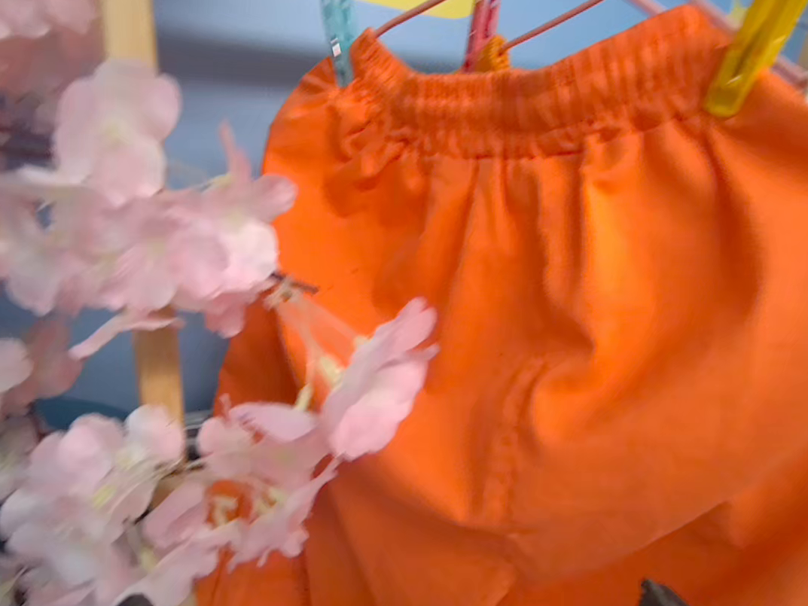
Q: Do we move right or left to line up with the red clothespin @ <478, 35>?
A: Right, no doubt.
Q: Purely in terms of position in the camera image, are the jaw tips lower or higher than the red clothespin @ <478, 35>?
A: The jaw tips are lower in the camera image.
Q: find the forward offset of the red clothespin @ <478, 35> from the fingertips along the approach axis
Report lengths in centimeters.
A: 36.4 cm more.
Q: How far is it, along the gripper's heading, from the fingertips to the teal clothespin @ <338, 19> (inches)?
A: The teal clothespin @ <338, 19>: 13.0 in.
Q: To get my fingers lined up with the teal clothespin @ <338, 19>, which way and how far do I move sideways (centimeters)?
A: That's 4.0 cm left.
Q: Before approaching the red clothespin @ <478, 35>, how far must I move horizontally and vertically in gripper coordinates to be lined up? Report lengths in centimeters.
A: It's 6.2 cm right and 8.9 cm up in the gripper's frame.
